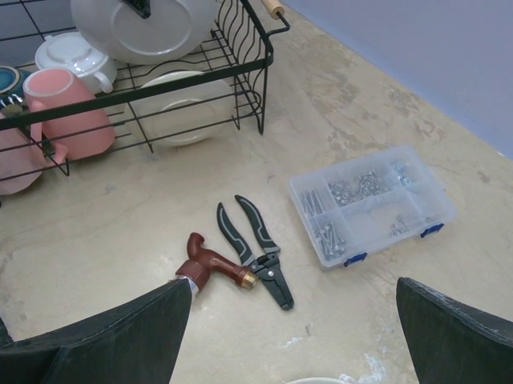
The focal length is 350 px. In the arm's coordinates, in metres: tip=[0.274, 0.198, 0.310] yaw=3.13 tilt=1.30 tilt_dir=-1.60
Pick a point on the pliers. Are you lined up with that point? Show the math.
Pliers: pixel (264, 266)
Where the gripper would land, going straight down: (276, 367)
Offset right in the image ≈ -0.016 m
Offset up in the image ≈ 0.119 m
Image right, in the arm's axes = (cos(yaw), sin(yaw)) = (cos(3.13), sin(3.13)) = (-1.000, 0.012)
Image up, in the arm's axes = (-sin(yaw), cos(yaw)) = (-0.012, -1.000)
Move = offset right · image right + offset up · image up = -0.016 · (-1.000, 0.012) + 0.119 · (-0.012, -1.000) = (0.015, -0.119) m
Target = tip + move = (0.274, 0.198) + (0.015, -0.119) = (0.289, 0.079) m
Distance to move = √(0.015² + (-0.119)²) = 0.120 m
Lined up (within 0.02 m)? 0.120 ≥ 0.02, so no
